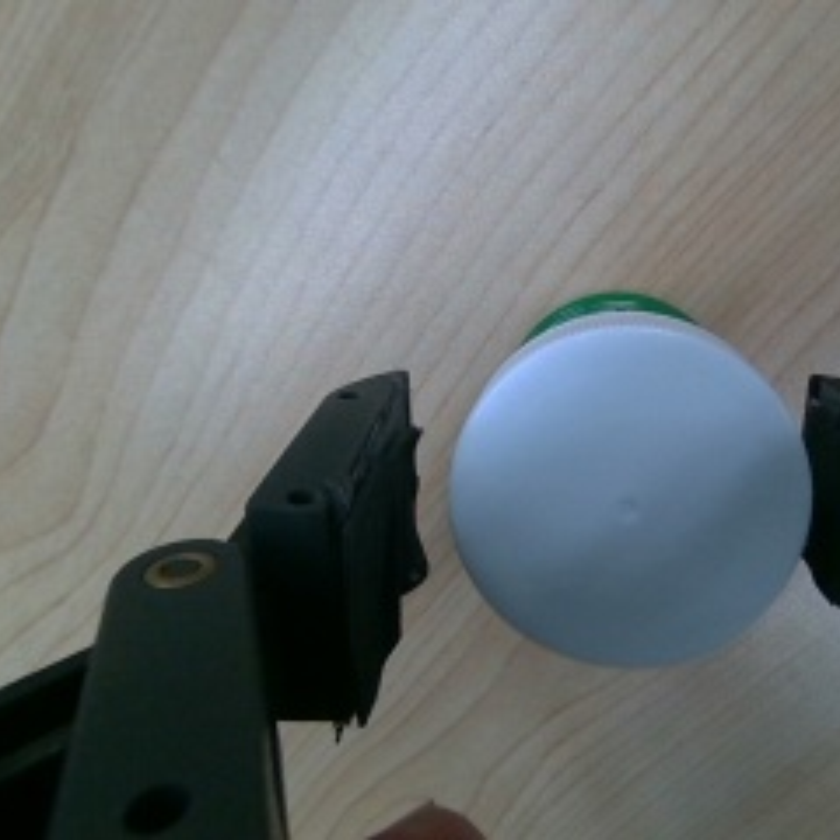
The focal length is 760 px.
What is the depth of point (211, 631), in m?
0.061
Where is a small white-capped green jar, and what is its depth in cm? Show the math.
Location: (631, 467)
Opposite edges: (487, 385), (773, 599)
Size in pixels = sqrt((773 - 487)**2 + (599 - 385)**2) = 357 px
Real size ~ 4.1 cm
Depth = focal length * real size / size in pixels = 760 * 4.1 / 357 = 8.7 cm
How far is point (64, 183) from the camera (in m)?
0.136
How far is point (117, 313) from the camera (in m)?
0.140
